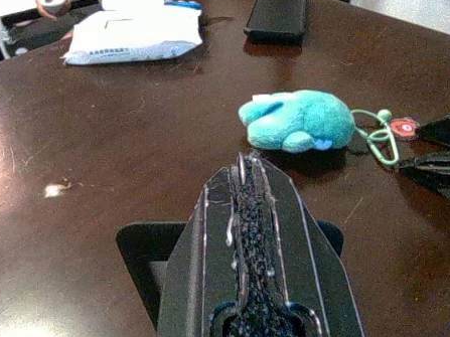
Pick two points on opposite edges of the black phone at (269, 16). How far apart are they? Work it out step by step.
True size ≈ 7.3 cm
Endpoints: (249, 15), (305, 18)
Size in the image = sqrt((305 - 249)^2 + (18 - 15)^2) = 56 px
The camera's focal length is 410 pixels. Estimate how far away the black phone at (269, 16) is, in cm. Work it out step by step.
Depth = focal length * true size / size in the image = 410 * 7.3 / 56 = 53.4 cm
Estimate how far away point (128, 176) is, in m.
0.345
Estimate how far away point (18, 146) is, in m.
0.383
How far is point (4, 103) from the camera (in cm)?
44.3
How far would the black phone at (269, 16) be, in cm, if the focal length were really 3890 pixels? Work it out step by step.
Depth = focal length * true size / size in the image = 3890 * 7.3 / 56 = 507.1 cm
